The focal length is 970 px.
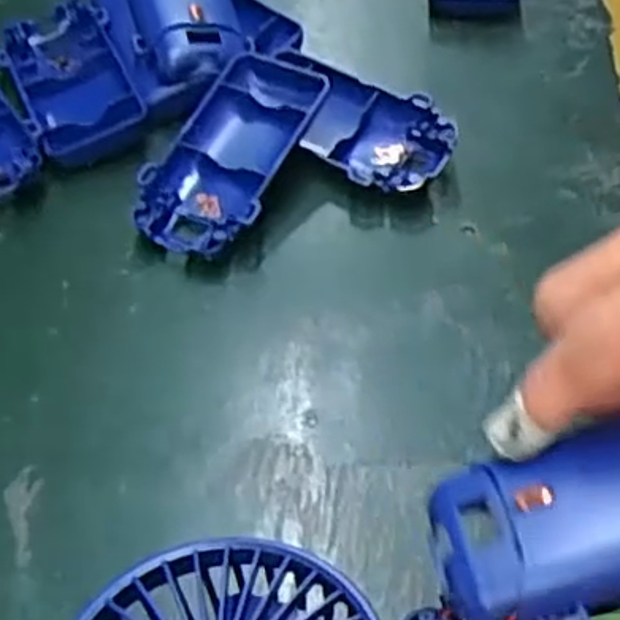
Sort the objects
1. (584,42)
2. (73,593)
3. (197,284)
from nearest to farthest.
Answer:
1. (73,593)
2. (197,284)
3. (584,42)

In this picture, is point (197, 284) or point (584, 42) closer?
point (197, 284)

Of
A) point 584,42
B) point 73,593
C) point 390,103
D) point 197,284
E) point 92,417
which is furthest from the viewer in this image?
point 584,42

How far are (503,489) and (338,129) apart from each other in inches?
9.40

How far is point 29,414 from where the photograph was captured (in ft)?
1.106

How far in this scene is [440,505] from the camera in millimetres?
230

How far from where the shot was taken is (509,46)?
0.472 metres

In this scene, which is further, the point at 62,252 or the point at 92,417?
the point at 62,252

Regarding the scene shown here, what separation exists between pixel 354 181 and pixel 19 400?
0.513ft

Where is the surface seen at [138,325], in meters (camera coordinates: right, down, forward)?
(-0.063, 0.006, 0.362)

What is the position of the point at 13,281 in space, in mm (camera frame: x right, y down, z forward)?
(-112, -10, 377)

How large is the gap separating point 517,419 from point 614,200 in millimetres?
205

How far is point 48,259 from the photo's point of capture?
38.5 cm

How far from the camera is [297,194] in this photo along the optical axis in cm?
39.8

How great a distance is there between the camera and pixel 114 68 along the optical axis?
17.17 inches

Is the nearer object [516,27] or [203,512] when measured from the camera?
[203,512]

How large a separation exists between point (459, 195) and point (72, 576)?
213 mm

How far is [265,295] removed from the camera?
1.217ft

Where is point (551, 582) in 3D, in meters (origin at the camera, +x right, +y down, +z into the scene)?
(0.053, 0.060, 0.207)

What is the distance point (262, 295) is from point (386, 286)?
4.7 centimetres

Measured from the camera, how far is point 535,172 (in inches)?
16.03

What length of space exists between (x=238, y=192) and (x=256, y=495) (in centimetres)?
13.9

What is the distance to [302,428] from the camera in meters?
0.329
